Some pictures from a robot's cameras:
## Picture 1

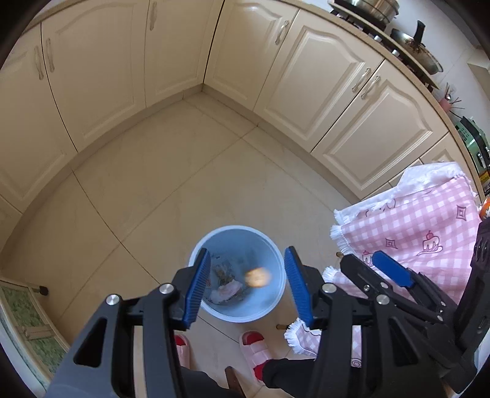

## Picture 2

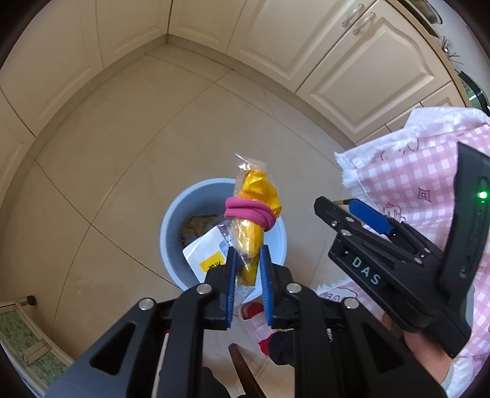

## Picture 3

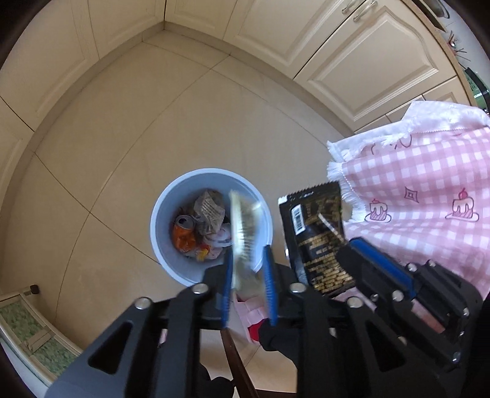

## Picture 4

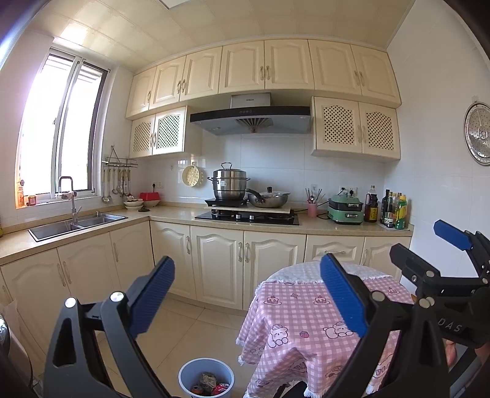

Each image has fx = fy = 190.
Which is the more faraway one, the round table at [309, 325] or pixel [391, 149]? I think pixel [391, 149].
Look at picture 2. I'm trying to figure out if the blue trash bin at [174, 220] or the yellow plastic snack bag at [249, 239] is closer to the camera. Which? Going with the yellow plastic snack bag.
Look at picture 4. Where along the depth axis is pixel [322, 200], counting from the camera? Its depth is about 63.7 in.
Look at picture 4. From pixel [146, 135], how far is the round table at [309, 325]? 79.8 in or so.
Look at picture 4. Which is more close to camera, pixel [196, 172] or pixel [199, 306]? Should be pixel [199, 306].
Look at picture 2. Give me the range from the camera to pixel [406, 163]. About 7.4 in.
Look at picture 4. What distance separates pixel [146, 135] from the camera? Approximately 65.6 in.
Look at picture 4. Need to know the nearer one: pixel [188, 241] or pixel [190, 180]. Pixel [188, 241] is the nearer one.
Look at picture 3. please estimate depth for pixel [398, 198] It's 8.0 in away.
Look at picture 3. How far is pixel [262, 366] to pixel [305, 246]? It comes to 31.4 in.
